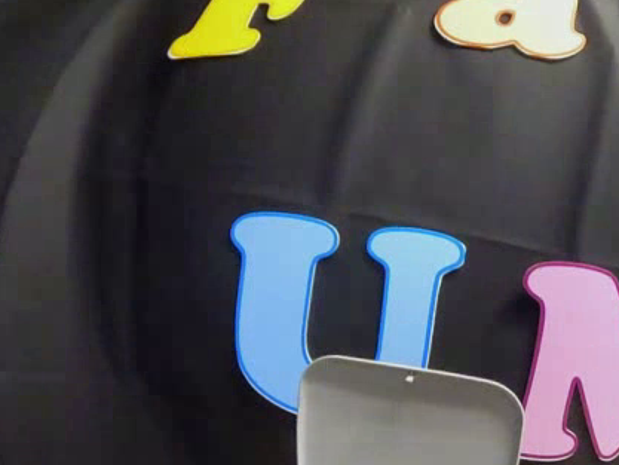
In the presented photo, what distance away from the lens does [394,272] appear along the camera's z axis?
625 millimetres

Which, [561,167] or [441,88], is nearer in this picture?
[561,167]

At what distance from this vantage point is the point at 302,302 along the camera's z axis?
26.10 inches

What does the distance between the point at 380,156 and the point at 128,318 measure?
20.65 inches

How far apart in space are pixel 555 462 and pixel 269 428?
1.436 feet

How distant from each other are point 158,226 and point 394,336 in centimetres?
45.0

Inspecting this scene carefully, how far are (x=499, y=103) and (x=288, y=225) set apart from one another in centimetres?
35.2

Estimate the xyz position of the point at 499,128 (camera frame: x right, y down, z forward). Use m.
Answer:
(0.249, -0.172, 0.613)

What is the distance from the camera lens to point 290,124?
0.714m

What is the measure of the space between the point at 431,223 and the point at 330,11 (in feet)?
1.497

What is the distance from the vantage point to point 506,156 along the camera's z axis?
0.602m

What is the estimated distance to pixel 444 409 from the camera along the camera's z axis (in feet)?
1.149

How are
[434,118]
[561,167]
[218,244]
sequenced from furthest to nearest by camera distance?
[218,244], [434,118], [561,167]

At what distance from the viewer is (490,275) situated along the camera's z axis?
0.587 m

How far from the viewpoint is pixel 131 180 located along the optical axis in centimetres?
82.0

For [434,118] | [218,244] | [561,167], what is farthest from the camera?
[218,244]

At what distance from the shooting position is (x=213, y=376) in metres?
0.721

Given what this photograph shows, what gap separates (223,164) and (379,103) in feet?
0.842

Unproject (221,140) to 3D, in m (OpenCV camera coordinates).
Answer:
(-0.151, -0.168, 0.754)

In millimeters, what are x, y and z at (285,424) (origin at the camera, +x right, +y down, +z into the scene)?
(-53, 314, 667)

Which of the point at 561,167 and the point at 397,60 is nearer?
the point at 561,167

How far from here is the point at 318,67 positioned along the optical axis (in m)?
0.717
